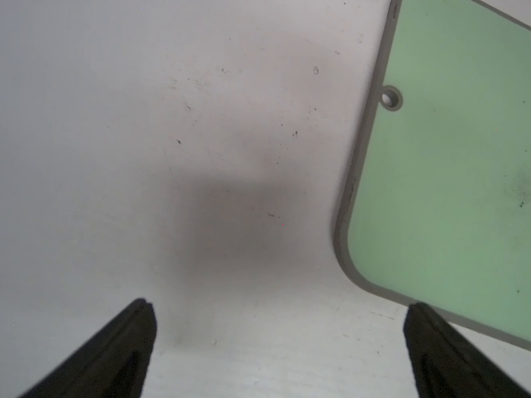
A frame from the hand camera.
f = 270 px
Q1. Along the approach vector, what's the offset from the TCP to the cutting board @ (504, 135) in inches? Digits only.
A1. 5.0

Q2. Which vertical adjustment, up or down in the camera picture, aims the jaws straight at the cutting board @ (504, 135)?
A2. up

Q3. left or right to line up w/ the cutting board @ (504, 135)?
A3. right

